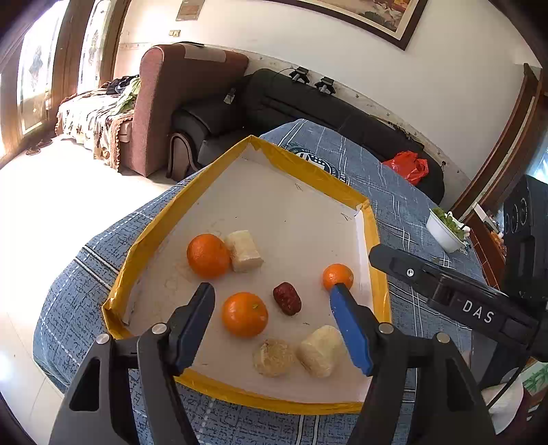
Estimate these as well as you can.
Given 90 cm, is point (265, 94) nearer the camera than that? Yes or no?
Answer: No.
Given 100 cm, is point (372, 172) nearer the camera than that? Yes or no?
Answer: Yes.
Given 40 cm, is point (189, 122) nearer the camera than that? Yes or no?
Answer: No.
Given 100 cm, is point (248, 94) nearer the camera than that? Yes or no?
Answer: No.
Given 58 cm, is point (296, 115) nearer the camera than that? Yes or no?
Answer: No.
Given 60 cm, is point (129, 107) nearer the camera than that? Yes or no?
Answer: No.
